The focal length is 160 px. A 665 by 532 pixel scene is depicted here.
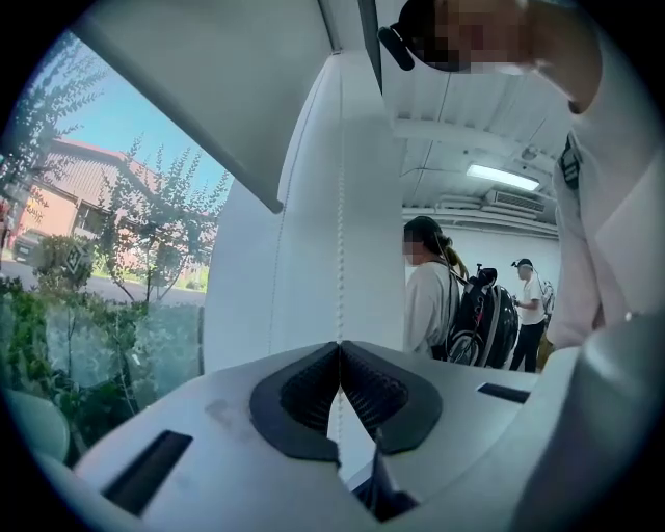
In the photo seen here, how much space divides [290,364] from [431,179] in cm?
244.5

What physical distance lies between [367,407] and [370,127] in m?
0.425

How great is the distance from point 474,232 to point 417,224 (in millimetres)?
2543

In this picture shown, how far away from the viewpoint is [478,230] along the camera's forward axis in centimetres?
208.0

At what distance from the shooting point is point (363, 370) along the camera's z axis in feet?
0.242

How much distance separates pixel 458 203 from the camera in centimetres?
189.2

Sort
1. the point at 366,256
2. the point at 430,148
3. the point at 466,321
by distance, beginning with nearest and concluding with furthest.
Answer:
the point at 366,256 < the point at 466,321 < the point at 430,148

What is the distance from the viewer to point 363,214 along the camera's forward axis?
8.95 inches

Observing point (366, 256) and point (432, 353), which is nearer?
point (366, 256)

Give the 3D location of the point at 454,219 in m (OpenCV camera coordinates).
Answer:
(1.811, -0.702, 1.972)

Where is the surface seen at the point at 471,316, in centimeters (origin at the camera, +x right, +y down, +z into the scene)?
(46.3, 17.0, 41.7)

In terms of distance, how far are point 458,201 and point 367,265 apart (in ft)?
8.750

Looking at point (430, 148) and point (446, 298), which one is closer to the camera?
point (446, 298)

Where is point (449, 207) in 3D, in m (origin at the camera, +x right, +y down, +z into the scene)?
(1.696, -0.871, 1.928)

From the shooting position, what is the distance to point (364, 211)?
22.8 cm

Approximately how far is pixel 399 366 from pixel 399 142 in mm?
1953

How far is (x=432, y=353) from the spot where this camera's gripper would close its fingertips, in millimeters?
570

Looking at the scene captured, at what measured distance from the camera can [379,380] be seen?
0.063 m

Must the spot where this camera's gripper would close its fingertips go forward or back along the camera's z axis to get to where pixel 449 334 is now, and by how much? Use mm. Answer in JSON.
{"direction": "forward", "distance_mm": 340}

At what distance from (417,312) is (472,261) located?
251.0 cm

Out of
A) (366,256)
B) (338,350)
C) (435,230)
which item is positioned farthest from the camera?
(435,230)

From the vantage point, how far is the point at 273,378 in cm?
5.8

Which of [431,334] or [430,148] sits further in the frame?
[430,148]

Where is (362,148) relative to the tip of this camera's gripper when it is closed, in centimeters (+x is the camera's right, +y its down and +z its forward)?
(4.5, -27.7, 14.2)

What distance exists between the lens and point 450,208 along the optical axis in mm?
1927

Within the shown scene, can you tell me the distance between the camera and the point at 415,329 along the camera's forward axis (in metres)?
0.489

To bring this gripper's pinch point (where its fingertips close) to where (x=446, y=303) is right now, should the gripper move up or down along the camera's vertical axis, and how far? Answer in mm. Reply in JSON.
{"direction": "down", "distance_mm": 77}
